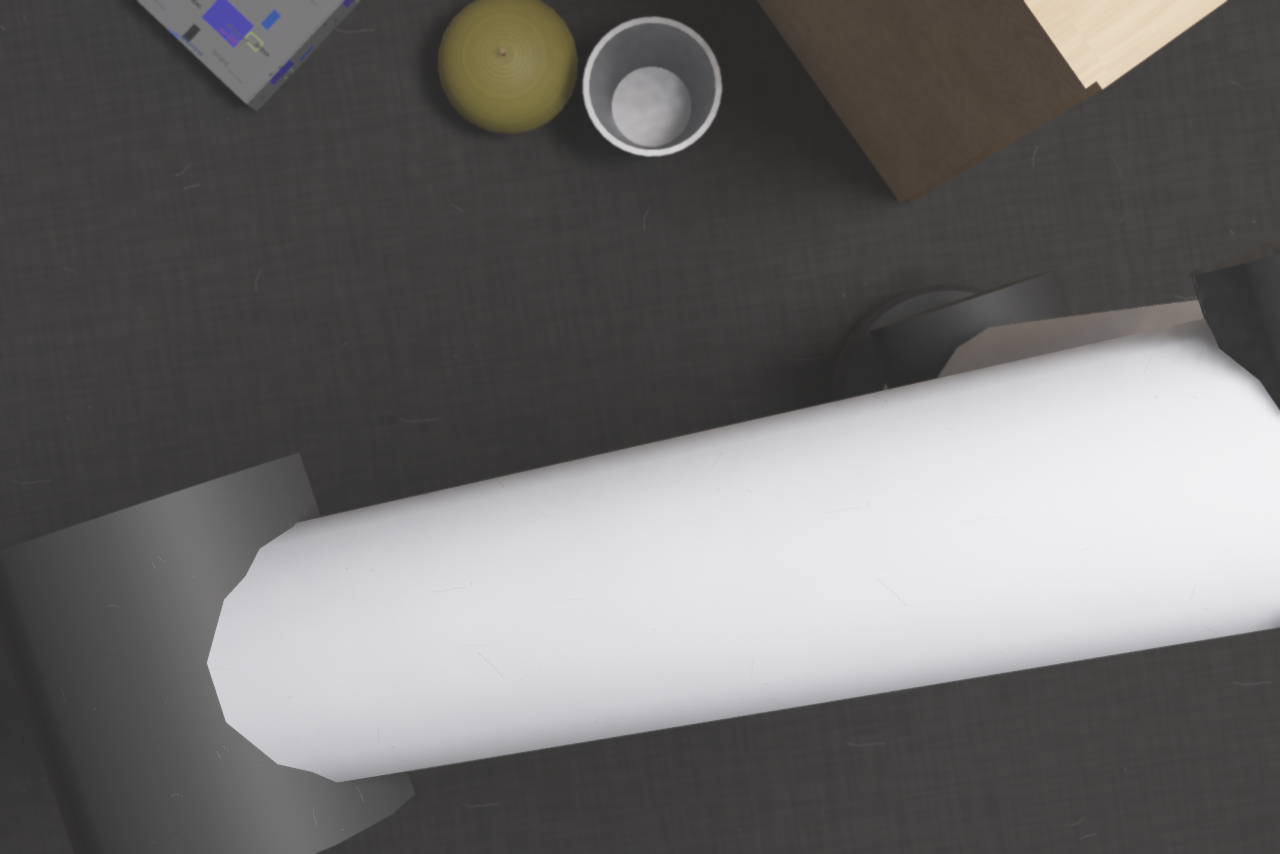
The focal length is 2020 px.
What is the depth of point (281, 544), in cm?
55.6
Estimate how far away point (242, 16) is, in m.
1.148
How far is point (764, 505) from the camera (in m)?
0.488
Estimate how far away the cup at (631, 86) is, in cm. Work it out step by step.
True size ≈ 7.4 cm
Edge pixels: (583, 86), (720, 86)
Apparent size = 720 − 583 = 137 px
Depth = focal length × true size / apparent size = 2020 × 7.4 / 137 = 109.1 cm
